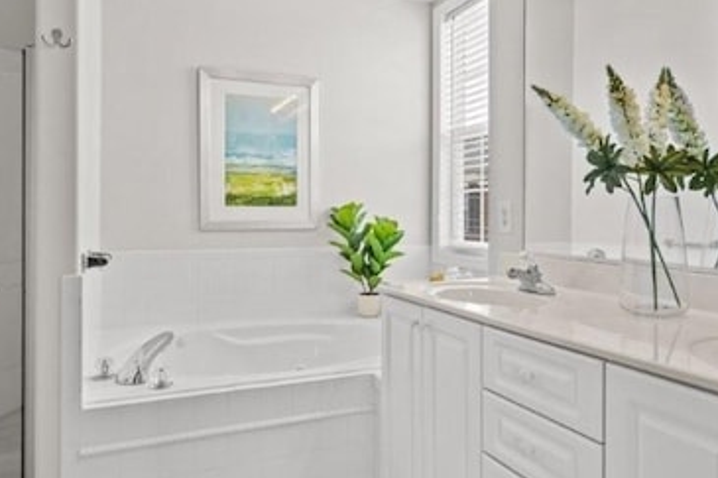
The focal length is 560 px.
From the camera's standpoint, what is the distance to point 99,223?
266cm

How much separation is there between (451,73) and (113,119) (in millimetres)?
1806

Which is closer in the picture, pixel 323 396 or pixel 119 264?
pixel 323 396

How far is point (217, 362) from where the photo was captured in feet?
8.87

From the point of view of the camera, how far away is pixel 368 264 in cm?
300

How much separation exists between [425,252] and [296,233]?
0.80 metres

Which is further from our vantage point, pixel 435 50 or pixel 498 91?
pixel 435 50

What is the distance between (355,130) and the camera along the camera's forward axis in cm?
317

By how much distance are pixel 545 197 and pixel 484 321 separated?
844 millimetres

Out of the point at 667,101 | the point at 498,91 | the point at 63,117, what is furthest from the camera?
the point at 498,91

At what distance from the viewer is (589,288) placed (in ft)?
5.86

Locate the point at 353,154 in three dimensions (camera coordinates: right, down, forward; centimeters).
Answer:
(-3, -47, 317)

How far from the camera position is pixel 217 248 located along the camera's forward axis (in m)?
2.90

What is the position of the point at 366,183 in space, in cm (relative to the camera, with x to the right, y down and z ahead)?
(5, -31, 320)

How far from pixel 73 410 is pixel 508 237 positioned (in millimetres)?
1618

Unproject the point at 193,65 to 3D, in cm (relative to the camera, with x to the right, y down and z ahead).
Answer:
(-82, -85, 284)

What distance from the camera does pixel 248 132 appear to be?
115 inches

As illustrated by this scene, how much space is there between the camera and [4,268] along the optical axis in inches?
78.6

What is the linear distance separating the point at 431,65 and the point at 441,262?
1.17 meters

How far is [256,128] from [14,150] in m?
1.18

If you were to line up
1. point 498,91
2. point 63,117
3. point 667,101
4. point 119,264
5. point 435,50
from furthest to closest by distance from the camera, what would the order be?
point 435,50
point 119,264
point 498,91
point 63,117
point 667,101

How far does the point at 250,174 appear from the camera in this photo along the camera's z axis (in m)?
2.94

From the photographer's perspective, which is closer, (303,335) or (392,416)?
(392,416)
